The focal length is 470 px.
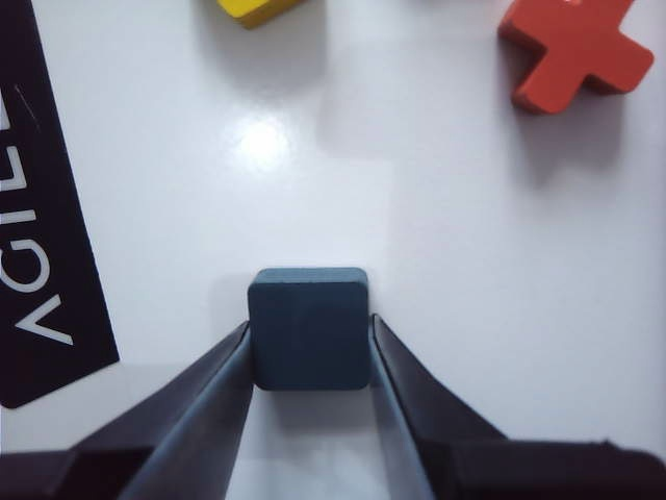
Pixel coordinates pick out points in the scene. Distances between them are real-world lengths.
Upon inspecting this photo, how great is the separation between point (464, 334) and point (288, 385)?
0.06 metres

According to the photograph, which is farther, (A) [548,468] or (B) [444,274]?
(B) [444,274]

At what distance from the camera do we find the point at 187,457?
7.3 cm

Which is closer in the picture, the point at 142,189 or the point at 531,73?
the point at 531,73

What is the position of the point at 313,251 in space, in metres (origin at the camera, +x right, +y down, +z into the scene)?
(-0.008, 0.001, 0.146)

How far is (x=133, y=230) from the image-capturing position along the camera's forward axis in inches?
5.85

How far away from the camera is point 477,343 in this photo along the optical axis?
15.1 centimetres

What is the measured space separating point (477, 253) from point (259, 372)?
7.2 cm

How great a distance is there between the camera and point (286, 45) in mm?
131

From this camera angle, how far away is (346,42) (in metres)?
0.13

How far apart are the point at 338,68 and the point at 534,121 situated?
56mm

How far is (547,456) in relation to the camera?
0.04 metres

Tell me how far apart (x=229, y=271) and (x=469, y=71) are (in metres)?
0.09

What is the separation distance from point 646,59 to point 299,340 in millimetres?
108

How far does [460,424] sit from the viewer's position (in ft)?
0.21

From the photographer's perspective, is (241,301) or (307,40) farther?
(241,301)

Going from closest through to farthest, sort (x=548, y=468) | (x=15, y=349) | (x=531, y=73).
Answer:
(x=548, y=468)
(x=531, y=73)
(x=15, y=349)

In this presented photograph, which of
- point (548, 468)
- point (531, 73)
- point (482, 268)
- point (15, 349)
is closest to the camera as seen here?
point (548, 468)

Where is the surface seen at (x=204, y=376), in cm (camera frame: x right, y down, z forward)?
(-2.5, 2.4, 8.8)

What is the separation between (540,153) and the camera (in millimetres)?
133

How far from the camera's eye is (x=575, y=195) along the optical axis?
134 millimetres

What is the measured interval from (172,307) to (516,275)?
0.11 meters

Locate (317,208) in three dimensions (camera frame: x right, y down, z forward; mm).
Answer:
(-6, -12, 142)
